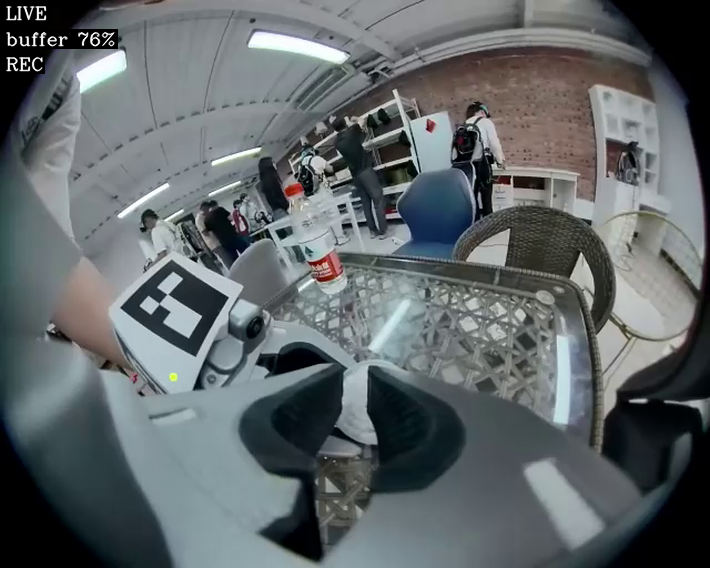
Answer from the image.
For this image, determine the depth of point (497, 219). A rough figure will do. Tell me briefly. From the viewpoint of this photo, point (497, 219) is 20 inches away.
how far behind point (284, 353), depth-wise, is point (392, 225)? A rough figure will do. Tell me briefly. Point (392, 225) is farther from the camera than point (284, 353) by 108 inches.
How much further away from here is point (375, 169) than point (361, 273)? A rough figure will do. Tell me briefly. The depth gap between point (361, 273) and the farther point (375, 169) is 79 inches.
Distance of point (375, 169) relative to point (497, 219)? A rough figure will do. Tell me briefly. The estimated distance from point (375, 169) to point (497, 219) is 99 inches.
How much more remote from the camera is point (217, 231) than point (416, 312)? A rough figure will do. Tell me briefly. The depth gap between point (416, 312) and the farther point (217, 231) is 79 inches.
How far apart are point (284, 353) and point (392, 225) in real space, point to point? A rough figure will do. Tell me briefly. Straight-line distance, point (284, 353) to point (392, 225): 119 inches.
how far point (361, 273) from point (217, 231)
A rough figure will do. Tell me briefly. The distance separating point (361, 273) and point (217, 231) is roughly 123 inches.
